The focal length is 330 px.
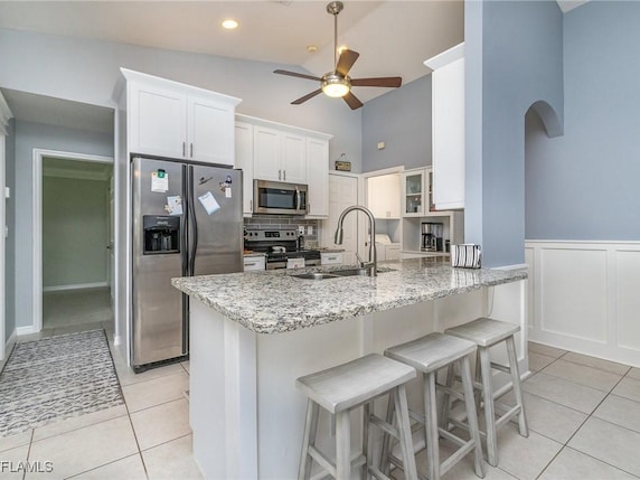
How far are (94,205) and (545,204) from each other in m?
7.87

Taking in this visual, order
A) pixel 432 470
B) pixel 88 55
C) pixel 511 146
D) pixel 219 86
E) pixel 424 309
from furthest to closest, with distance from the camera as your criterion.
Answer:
pixel 219 86 → pixel 88 55 → pixel 511 146 → pixel 424 309 → pixel 432 470

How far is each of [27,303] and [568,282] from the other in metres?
5.52

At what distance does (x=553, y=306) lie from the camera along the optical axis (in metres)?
3.09

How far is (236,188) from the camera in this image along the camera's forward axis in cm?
313

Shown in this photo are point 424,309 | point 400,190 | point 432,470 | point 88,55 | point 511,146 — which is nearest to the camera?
point 432,470

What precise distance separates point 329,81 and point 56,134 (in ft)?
10.3

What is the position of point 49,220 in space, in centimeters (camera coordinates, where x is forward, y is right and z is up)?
(647, -518, 36)

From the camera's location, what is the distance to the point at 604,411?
195 centimetres

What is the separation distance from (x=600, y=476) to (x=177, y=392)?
96.6 inches

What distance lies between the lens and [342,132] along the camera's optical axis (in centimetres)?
520

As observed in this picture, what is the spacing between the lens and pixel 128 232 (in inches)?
110

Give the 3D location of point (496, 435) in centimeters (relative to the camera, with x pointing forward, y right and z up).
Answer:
(160, 89, -99)

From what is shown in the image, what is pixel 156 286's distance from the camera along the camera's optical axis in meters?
2.76

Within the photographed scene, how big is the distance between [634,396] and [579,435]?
82 cm

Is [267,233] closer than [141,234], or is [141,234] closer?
[141,234]

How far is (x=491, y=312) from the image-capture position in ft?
7.35

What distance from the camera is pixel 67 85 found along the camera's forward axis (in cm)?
307

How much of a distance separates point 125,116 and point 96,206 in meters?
5.06

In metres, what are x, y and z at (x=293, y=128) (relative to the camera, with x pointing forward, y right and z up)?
(4.23, -0.33, 1.45)

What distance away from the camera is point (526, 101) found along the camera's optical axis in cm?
253

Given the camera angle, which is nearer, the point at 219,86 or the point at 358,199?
the point at 219,86

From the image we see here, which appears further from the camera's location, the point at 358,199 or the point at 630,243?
the point at 358,199
